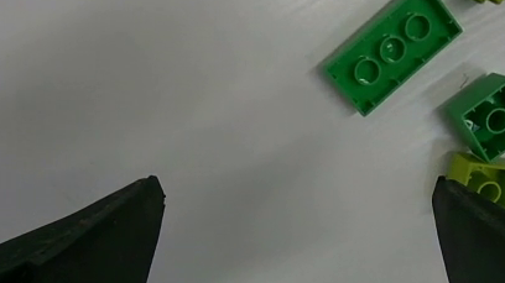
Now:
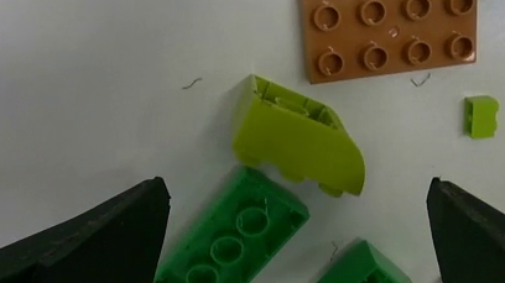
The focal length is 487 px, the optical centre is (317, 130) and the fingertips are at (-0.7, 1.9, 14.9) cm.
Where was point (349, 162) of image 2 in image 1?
out of view
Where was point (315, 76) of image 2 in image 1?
out of view
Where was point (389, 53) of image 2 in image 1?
out of view
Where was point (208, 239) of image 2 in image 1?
[378, 38]
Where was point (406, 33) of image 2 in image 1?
out of view
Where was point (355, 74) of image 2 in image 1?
out of view
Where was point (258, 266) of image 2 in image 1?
[412, 69]
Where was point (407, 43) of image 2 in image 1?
out of view
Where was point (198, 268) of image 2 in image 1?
[366, 63]
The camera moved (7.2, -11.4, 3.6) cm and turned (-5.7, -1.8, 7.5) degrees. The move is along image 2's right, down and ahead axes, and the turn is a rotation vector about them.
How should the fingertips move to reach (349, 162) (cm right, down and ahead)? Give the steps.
Same point in image 1: out of view, so can't triangulate
Depth by eye ≈ 16.3 cm
Right of the camera = (x − centre x) × depth ÷ focal length = (349 − 317) × 16.3 ÷ 487 = 1.1 cm
Down from the camera = (y − centre y) × depth ÷ focal length = (162 − 130) × 16.3 ÷ 487 = 1.1 cm
Offset = (right, down, depth) − fingertips = (1.1, 1.1, 16.3) − (-0.7, 1.9, 14.9) = (1.8, -0.8, 1.4) cm
Is that point where the fingertips would close? maybe
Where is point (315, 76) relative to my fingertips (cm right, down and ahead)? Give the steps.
Same point in image 1: out of view, so can't triangulate
Depth by eye ≈ 17.3 cm
Right of the camera = (x − centre x) × depth ÷ focal length = (315 − 317) × 17.3 ÷ 487 = -0.1 cm
Down from the camera = (y − centre y) × depth ÷ focal length = (76 − 130) × 17.3 ÷ 487 = -1.9 cm
Offset = (right, down, depth) − fingertips = (-0.1, -1.9, 17.3) − (-0.7, 1.9, 14.9) = (0.6, -3.8, 2.4) cm
Is that point where the fingertips would close? no
